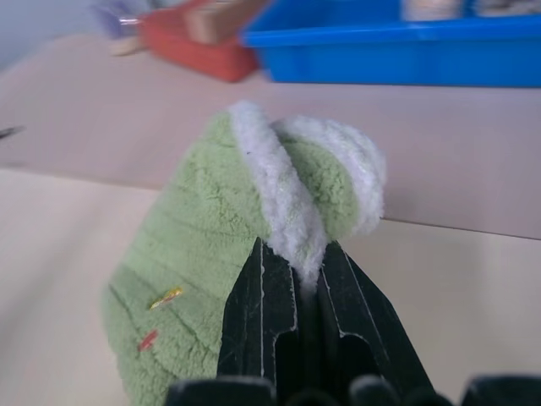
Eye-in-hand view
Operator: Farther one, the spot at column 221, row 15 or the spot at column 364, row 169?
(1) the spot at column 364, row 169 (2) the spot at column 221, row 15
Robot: (2)
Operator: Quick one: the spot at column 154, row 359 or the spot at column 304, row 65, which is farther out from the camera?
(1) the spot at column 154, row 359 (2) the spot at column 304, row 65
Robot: (2)
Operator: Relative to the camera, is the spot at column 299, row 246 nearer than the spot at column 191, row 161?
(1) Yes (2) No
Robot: (1)
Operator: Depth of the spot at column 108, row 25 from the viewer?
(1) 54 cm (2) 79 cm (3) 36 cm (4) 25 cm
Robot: (1)
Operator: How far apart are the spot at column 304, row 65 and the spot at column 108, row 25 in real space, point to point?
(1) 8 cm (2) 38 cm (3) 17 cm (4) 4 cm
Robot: (2)
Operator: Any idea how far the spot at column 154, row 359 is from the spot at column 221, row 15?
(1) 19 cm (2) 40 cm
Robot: (2)
